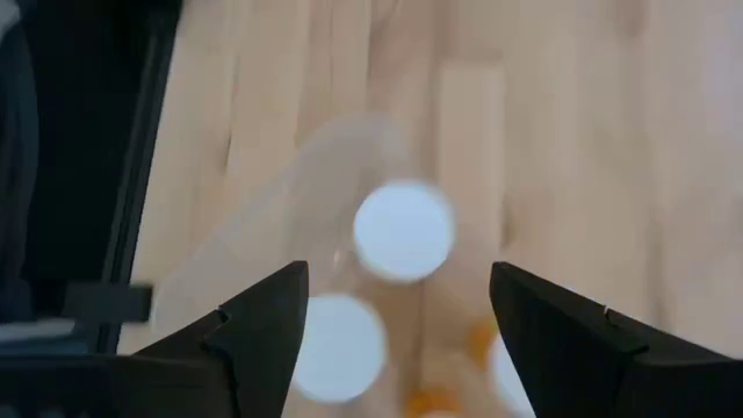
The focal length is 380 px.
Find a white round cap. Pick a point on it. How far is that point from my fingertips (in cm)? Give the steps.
Where the fingertips would meet: at (406, 276), depth ≈ 10.9 cm
White round cap: at (403, 222), depth ≈ 16.7 cm
Ahead = object depth - fingertip depth = 16.7 - 10.9 = 5.8 cm
Right of the fingertips ≈ 0.4 cm
Down from the fingertips ≈ -1.4 cm
Straight-line distance = sqrt(ahead^2 + right^2 + down^2) = sqrt(5.8^2 + 0.4^2 + (-1.4)^2) = 6.0 cm
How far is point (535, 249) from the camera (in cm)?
22.7
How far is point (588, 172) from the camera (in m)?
0.23
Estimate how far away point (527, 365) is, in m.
0.09
